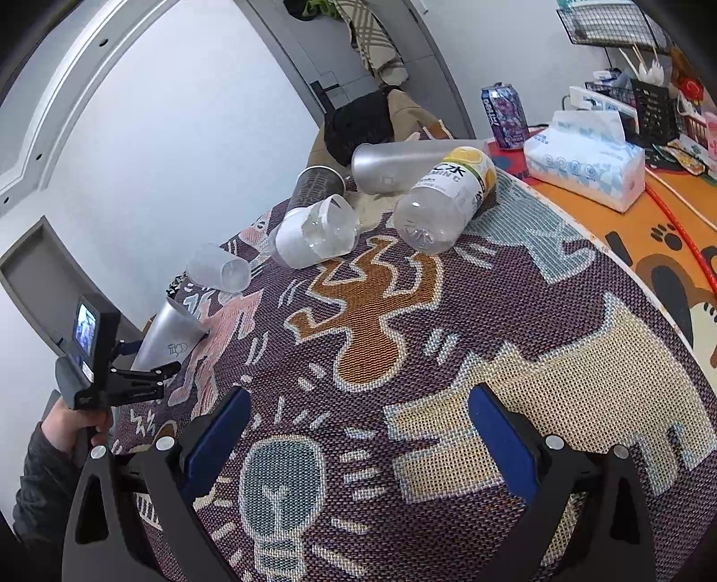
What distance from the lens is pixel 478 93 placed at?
1.053 meters

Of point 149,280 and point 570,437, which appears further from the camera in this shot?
point 149,280

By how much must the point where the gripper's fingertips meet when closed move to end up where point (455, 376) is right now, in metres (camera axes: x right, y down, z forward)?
(0.058, 0.006, 0.025)

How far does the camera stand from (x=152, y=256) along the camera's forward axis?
1.805m

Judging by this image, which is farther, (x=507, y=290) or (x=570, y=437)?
(x=507, y=290)

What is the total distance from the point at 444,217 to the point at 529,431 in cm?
18.7

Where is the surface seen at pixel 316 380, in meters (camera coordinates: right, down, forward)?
(-0.033, 0.059, 0.211)

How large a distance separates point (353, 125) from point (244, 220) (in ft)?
4.025

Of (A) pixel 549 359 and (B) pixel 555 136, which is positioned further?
(B) pixel 555 136

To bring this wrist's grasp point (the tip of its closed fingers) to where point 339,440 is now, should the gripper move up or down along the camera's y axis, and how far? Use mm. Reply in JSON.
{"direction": "down", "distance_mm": 50}

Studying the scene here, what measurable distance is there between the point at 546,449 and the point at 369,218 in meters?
0.350

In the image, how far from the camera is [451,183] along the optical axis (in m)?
0.216

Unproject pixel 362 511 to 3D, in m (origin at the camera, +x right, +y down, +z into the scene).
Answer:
(0.002, 0.115, 0.123)

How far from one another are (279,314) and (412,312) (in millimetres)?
162

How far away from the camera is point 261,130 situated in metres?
1.366

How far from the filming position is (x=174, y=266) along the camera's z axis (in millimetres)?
1904

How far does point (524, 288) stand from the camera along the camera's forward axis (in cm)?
17.2

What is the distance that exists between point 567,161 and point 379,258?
9.44 inches

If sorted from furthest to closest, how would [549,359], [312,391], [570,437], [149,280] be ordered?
[149,280] > [312,391] > [549,359] > [570,437]

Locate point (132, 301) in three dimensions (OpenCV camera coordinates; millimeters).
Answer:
(-2258, -48, 2066)

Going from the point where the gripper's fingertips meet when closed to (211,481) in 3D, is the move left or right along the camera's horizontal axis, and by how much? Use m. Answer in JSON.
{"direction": "left", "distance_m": 0.051}

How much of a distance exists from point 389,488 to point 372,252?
0.233 m

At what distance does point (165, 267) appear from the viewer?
6.198ft

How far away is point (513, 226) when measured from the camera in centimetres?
22.2

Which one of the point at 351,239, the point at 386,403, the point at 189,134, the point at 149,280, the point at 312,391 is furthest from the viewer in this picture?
the point at 149,280

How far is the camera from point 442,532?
9.6 centimetres

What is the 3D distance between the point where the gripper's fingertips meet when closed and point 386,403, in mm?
48
